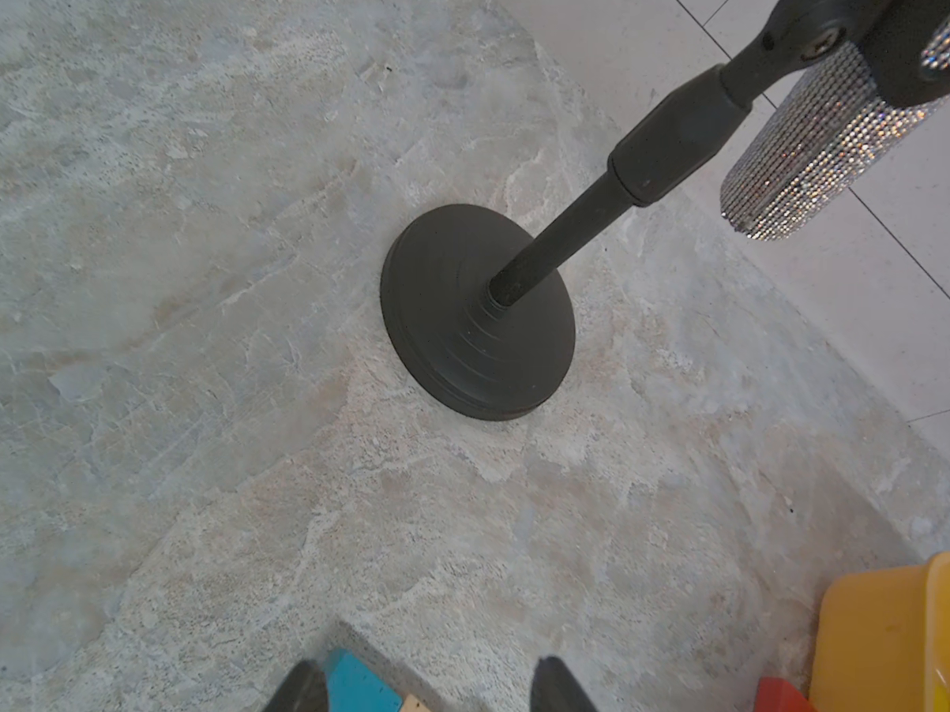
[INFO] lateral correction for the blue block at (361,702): left
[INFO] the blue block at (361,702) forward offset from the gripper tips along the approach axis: 57 mm
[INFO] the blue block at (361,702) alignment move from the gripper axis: 25 mm left / 94 mm down
